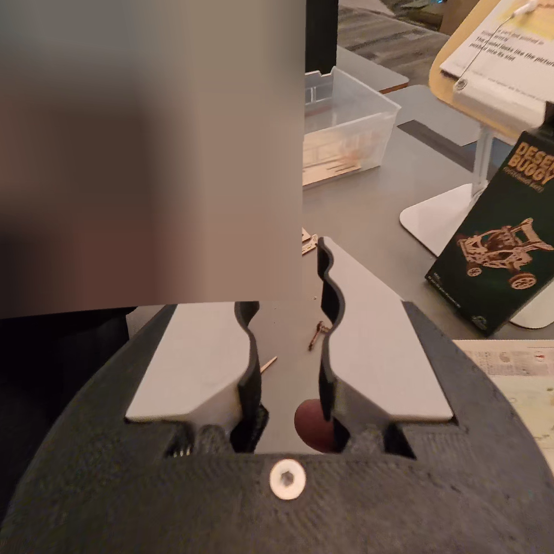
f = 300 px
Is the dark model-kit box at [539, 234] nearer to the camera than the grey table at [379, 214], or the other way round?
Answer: dark model-kit box
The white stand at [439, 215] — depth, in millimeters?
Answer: 429
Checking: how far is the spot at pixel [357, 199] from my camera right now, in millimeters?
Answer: 478
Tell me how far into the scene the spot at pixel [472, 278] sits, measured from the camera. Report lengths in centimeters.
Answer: 30.5
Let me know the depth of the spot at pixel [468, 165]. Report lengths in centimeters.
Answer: 50.2
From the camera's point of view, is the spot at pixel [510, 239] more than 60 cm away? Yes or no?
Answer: No.
